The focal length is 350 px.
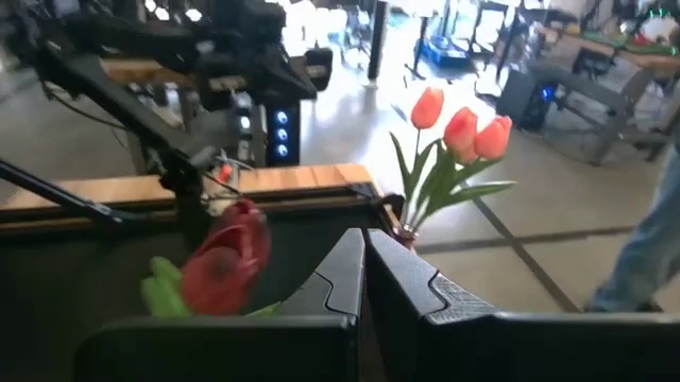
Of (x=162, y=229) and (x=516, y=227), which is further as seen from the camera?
(x=516, y=227)

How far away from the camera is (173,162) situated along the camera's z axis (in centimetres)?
58.6

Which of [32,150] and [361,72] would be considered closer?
[32,150]

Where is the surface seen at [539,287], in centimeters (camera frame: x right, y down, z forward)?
(98.1, 48.0, 166.9)

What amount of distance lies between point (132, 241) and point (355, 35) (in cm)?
394.7

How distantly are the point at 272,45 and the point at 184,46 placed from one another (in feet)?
0.447

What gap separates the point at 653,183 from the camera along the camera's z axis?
2.529 meters

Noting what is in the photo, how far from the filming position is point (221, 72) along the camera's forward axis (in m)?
0.388

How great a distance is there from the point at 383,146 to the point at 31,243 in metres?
2.326

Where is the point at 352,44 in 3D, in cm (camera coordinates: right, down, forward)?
(17.5, -173.3, 413.7)

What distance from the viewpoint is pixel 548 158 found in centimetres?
275.6

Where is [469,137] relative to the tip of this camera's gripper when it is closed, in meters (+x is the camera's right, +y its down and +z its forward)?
(0.121, -0.070, 0.236)

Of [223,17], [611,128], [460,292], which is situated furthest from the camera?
[611,128]

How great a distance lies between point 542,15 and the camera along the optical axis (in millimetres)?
3227

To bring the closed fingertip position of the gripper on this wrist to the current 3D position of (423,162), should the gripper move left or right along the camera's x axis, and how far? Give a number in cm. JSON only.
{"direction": "right", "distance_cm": 9.0}

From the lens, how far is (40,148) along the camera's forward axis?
89.39 inches

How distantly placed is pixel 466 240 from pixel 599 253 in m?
0.731

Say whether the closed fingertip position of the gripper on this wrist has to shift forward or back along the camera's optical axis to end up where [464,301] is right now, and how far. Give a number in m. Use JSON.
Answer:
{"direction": "back", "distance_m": 0.046}

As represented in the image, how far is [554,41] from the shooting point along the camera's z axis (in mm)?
3023

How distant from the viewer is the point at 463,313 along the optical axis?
2.27 inches

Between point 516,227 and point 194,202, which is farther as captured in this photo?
point 516,227

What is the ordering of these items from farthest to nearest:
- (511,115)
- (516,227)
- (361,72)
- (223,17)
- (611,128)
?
(361,72) → (511,115) → (611,128) → (516,227) → (223,17)

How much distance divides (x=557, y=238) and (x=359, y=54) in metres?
3.106

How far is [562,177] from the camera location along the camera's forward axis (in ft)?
8.272

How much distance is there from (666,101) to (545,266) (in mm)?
2036

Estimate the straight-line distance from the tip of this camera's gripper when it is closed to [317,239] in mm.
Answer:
552

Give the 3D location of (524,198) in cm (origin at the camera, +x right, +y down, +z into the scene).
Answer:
(123.6, 7.0, 227.8)
